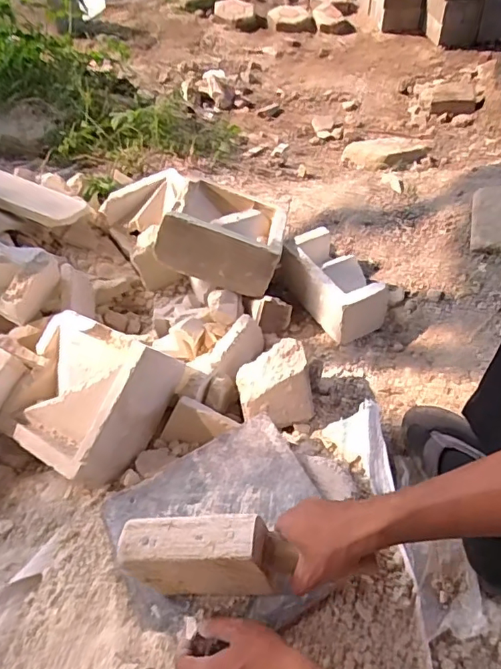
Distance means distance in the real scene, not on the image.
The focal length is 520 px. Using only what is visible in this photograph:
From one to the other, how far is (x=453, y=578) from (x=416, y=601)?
2.33 inches

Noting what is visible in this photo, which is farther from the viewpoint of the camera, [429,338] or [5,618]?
[429,338]

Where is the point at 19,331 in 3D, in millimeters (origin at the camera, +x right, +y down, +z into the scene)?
(-365, -6, 905)

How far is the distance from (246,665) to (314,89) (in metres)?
2.123

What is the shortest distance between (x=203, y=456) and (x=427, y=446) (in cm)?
30.9

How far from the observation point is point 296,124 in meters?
1.933

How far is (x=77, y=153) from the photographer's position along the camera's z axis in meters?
1.340

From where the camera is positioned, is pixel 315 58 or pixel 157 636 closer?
pixel 157 636

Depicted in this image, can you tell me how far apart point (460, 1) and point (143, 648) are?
8.488ft

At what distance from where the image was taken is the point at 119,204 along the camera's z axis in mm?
1114

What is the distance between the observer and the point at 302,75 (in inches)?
87.53

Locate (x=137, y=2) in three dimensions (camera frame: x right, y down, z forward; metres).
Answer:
(-0.477, -1.475, 2.390)

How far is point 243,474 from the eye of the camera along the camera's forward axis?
0.687 meters

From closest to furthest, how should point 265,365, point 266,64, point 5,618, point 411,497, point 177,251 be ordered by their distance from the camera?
point 411,497 < point 5,618 < point 265,365 < point 177,251 < point 266,64

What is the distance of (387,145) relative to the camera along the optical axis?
159.5cm

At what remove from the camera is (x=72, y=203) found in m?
1.101

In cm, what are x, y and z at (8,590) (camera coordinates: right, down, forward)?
(-28.1, 30.5, 66.9)

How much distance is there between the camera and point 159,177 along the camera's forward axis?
111.8cm

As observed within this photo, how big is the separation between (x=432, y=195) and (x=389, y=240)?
0.221 m

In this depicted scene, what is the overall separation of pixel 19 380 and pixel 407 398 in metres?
0.593

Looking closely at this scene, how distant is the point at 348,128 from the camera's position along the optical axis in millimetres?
1861

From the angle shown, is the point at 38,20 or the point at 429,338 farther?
the point at 38,20

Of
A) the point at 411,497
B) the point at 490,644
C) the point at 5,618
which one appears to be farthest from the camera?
the point at 5,618
